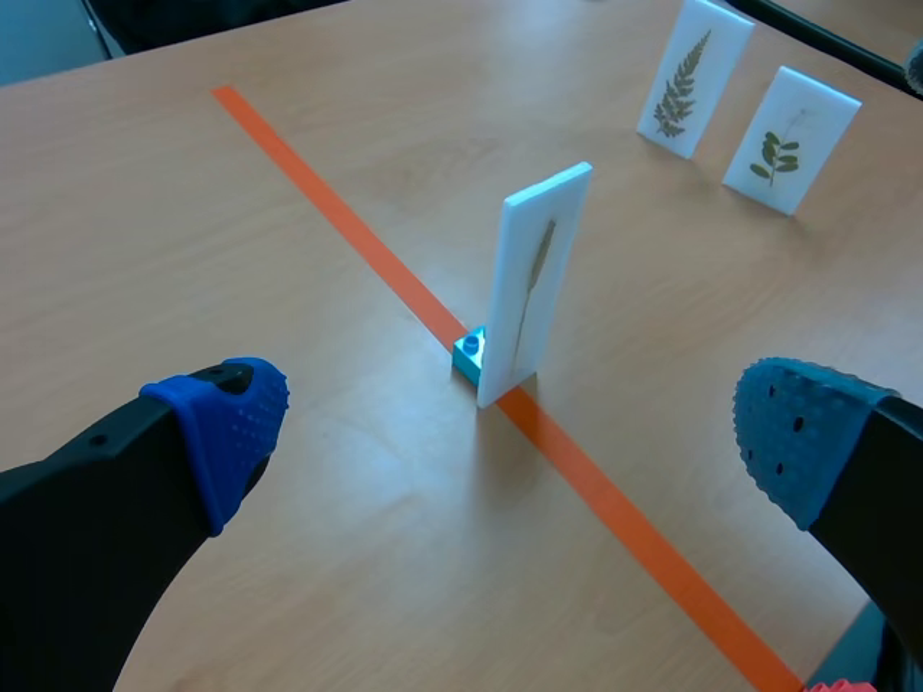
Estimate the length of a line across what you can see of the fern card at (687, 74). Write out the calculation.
True size: about 5.4 cm
Opposite edges: (661, 62), (722, 91)
Apparent size = sqrt((722 - 661)^2 + (91 - 62)^2) = 68 px
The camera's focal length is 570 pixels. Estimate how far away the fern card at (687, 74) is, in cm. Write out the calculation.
Depth = focal length * true size / apparent size = 570 * 5.4 / 68 = 45.3 cm
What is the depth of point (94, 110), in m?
0.47
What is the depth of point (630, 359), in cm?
36.1
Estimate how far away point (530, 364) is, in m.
0.34
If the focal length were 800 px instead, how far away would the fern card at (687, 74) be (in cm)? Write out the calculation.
Depth = focal length * true size / apparent size = 800 * 5.4 / 68 = 63.5 cm
